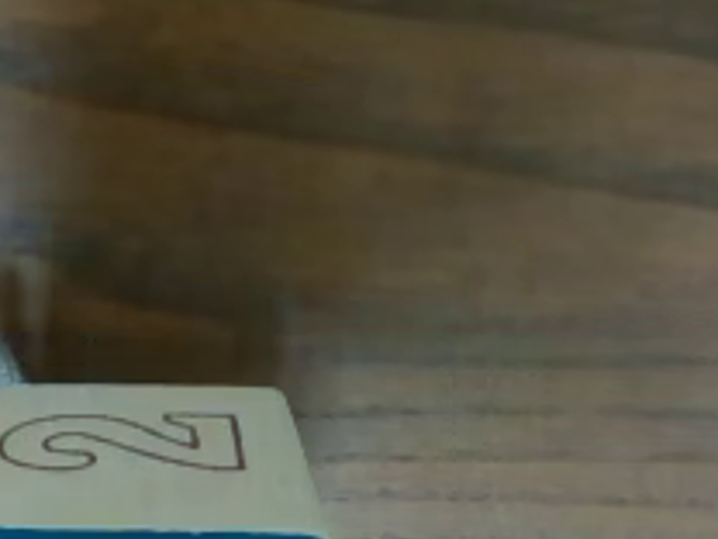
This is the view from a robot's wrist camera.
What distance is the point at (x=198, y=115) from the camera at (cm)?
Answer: 11.4cm
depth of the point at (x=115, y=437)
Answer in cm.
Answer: 9.0cm
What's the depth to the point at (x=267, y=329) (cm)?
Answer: 12.2cm
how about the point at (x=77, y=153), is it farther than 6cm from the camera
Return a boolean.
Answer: true
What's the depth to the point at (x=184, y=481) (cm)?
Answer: 8.2cm
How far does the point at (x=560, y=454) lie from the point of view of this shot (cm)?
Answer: 13.3cm
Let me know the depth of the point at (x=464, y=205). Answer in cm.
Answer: 12.3cm
